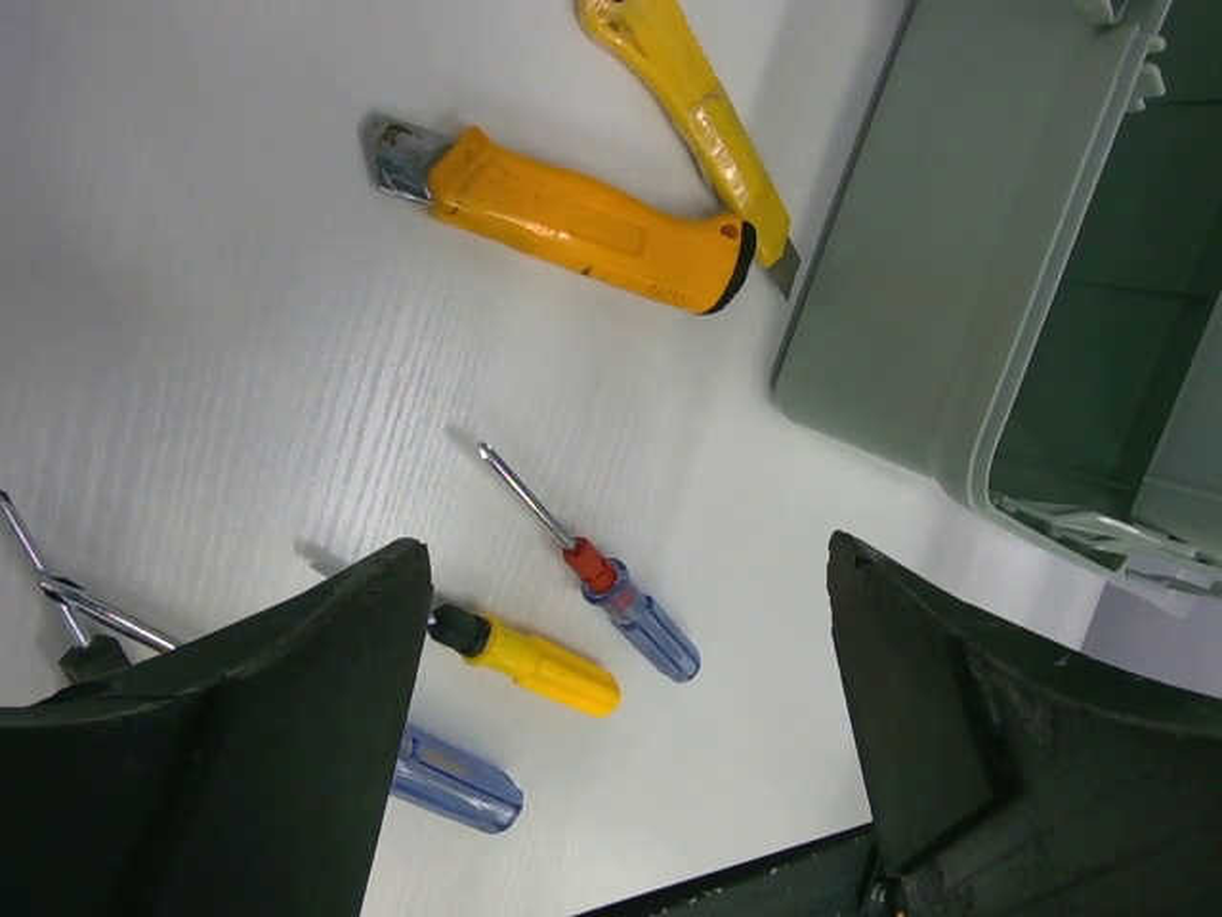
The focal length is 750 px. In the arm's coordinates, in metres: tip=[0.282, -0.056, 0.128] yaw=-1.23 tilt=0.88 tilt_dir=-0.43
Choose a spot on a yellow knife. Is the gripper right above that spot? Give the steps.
Yellow knife: at (646, 33)
Where the gripper would land: (396, 444)
Offset right in the picture ≈ 0.090 m
Offset up in the picture ≈ 0.126 m
Picture right, in the arm's axes = (cos(yaw), sin(yaw)) = (cos(-1.23), sin(-1.23)) = (0.334, -0.942)
Picture up, in the arm's axes = (-sin(yaw), cos(yaw)) = (0.942, 0.334)
Move = offset right × picture right + offset up × picture up = 0.090 × (0.334, -0.942) + 0.126 × (0.942, 0.334) = (0.149, -0.043) m
Goal = tip + move = (0.282, -0.056) + (0.149, -0.043) = (0.431, -0.099) m
Distance to move = √(0.149² + (-0.043)²) = 0.155 m
Lined up (within 0.02 m)? 0.155 ≥ 0.02, so no
